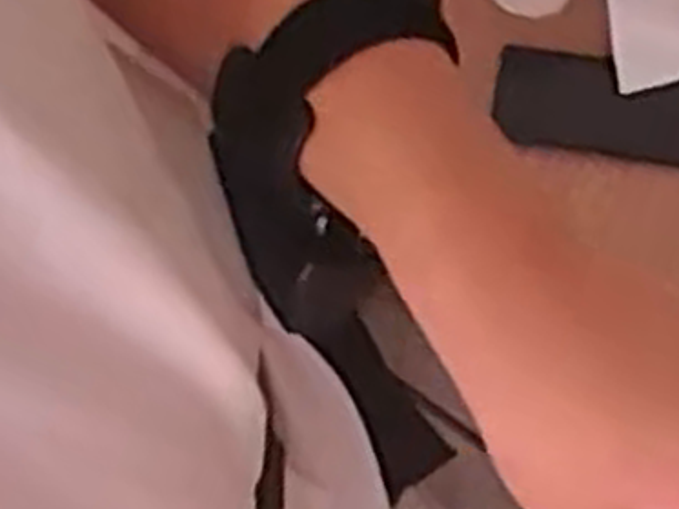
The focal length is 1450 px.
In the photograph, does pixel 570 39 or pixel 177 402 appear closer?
pixel 177 402

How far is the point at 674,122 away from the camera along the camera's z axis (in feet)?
3.44

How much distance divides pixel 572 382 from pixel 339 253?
9.6 cm

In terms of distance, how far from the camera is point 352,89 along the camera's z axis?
39.3 centimetres

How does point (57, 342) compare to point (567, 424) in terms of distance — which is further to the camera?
point (567, 424)

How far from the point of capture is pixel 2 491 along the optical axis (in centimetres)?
31.0

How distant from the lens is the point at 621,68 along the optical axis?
1.04 m

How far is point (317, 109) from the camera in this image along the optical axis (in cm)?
39.6

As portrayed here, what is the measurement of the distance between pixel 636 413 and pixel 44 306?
154 mm

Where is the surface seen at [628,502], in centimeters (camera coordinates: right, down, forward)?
(7.6, 6.5, 37.8)

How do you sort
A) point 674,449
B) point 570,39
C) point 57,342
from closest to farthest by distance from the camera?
point 57,342 < point 674,449 < point 570,39

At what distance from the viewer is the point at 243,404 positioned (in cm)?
41.0

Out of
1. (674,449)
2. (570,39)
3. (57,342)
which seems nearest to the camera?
(57,342)

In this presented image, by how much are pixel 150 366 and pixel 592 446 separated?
11.6cm

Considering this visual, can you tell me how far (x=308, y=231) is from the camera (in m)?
0.44

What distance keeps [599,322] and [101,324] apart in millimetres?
130

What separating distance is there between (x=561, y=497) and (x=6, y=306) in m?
0.16

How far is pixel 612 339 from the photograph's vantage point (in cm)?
37.5

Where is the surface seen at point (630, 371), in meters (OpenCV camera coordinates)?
(0.075, 0.030, 0.372)

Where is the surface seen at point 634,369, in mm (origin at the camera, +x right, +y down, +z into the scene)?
(76, 30, 372)

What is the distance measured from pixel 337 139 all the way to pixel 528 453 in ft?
0.33

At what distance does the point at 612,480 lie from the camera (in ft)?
1.24

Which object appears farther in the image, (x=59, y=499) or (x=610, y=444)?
(x=610, y=444)
